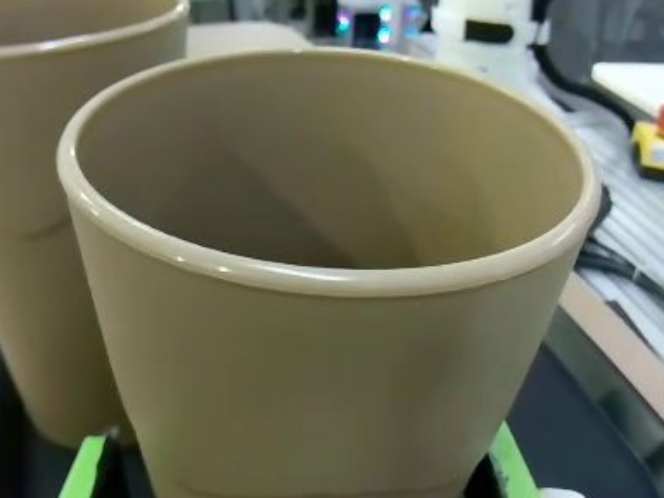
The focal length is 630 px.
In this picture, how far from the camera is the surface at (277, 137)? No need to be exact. 12cm
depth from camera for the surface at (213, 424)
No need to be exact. 8cm
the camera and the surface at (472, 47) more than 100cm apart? No
